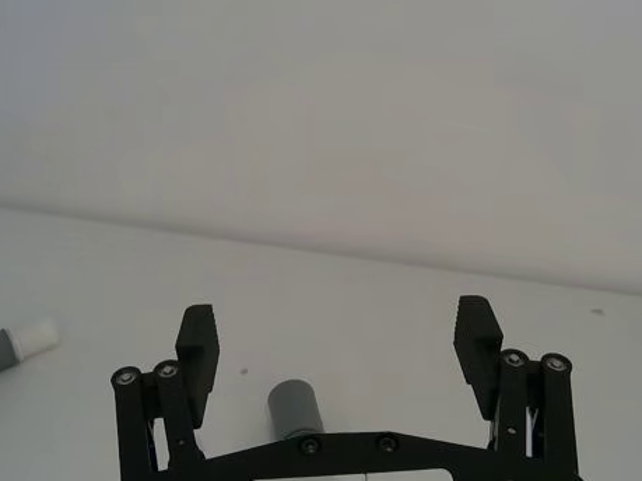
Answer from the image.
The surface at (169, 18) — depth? 16 inches.
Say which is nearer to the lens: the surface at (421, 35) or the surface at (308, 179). The surface at (421, 35).
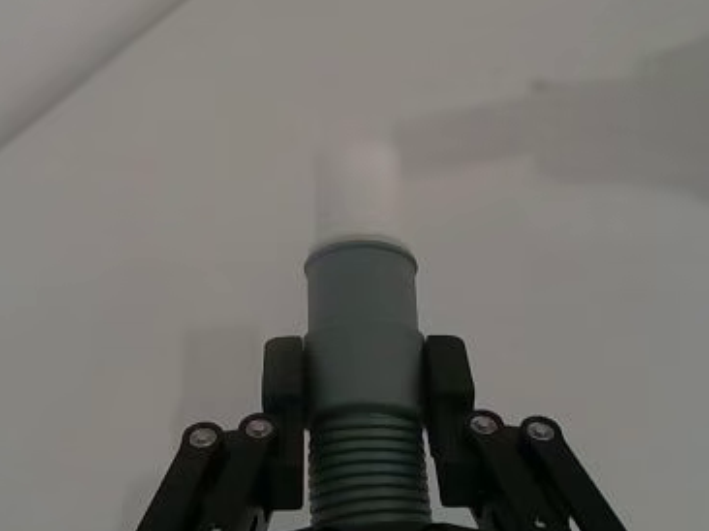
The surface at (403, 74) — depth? 13 inches.
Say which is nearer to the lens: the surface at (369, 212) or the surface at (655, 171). The surface at (369, 212).
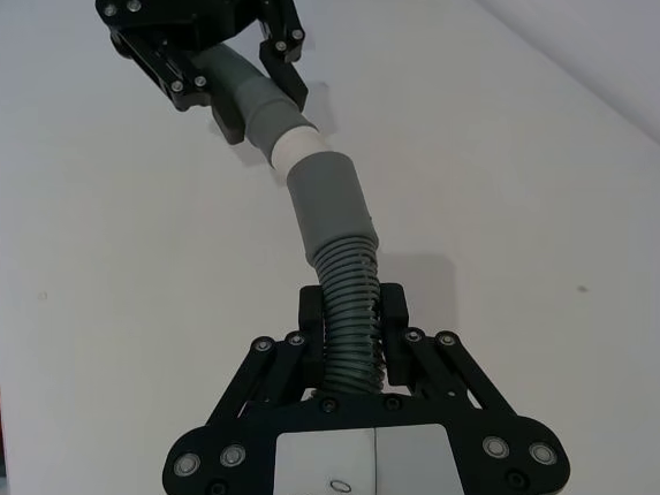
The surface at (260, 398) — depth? 5 inches.
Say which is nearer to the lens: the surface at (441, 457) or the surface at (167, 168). The surface at (441, 457).
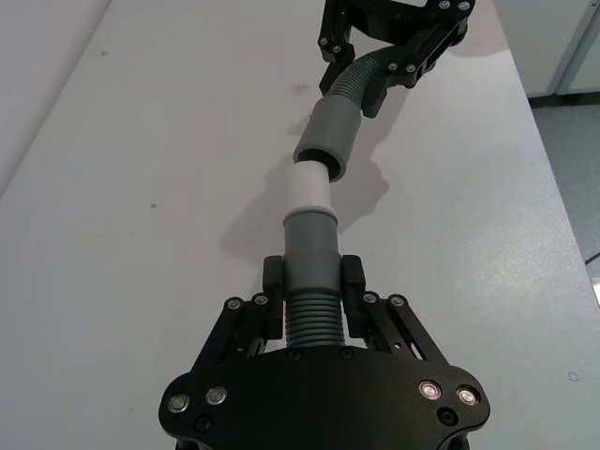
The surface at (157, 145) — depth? 12 inches.
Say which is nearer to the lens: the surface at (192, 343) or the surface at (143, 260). The surface at (192, 343).
